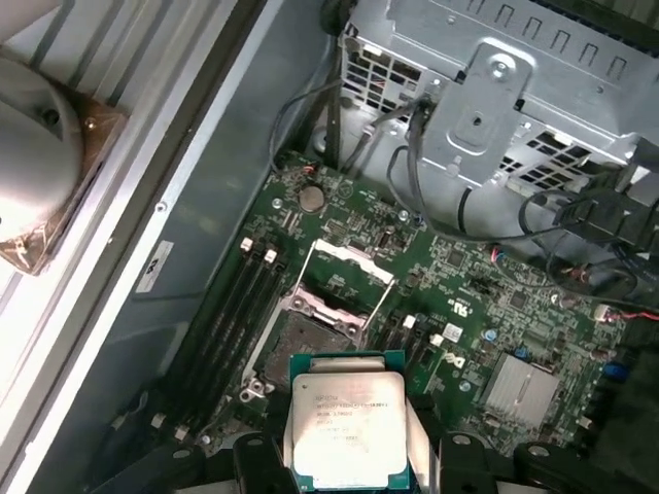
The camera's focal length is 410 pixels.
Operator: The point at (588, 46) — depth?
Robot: Around 248 millimeters.
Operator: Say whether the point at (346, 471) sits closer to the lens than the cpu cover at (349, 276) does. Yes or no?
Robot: Yes
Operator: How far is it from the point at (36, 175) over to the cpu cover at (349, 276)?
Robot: Just about 252 millimeters.
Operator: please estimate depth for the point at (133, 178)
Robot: The point at (133, 178) sits about 355 millimeters away.
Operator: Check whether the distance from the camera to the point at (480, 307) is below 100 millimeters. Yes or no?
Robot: No
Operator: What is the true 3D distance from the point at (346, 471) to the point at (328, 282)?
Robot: About 178 millimeters.
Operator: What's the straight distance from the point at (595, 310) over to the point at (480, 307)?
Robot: Around 91 millimeters.
